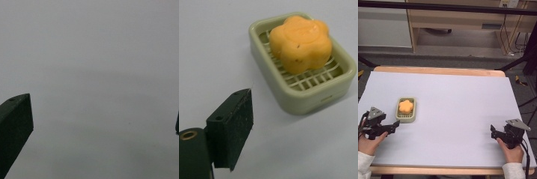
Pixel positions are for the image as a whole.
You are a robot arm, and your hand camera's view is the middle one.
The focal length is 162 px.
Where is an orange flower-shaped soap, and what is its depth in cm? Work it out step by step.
Position in the image: (301, 42)
Endpoints: (272, 51), (329, 36)
Apparent span = sqrt((329 - 272)^2 + (51 - 36)^2) = 59 px
Actual span ≈ 5.9 cm
Distance = focal length * actual span / apparent span = 162 * 5.9 / 59 = 16.2 cm
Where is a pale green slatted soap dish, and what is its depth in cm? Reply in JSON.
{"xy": [307, 99], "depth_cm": 14.8}
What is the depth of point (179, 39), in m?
0.217
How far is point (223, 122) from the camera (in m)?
0.064
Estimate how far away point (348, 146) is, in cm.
14.9
